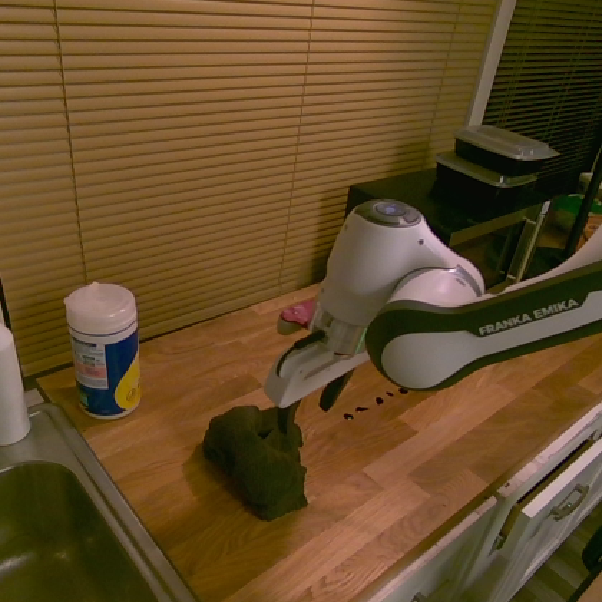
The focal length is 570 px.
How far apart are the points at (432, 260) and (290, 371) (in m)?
0.20
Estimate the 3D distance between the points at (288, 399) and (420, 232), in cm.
25.2
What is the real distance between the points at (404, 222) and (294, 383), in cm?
22.6
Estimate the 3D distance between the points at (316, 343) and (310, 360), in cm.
2.5
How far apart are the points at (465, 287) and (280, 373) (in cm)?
22.8
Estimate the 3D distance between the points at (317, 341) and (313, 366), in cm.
3.0
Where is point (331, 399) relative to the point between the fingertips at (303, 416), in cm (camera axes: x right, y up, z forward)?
4.2, 2.5, 0.2
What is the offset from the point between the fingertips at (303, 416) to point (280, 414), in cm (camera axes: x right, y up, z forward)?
-3.5, 0.9, -5.0
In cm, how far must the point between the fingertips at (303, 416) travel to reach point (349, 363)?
12.1
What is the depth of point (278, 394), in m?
0.69
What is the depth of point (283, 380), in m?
0.68
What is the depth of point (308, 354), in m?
0.68
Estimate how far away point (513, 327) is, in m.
0.51
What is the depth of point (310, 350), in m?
0.69
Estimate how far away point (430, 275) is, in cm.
60.0
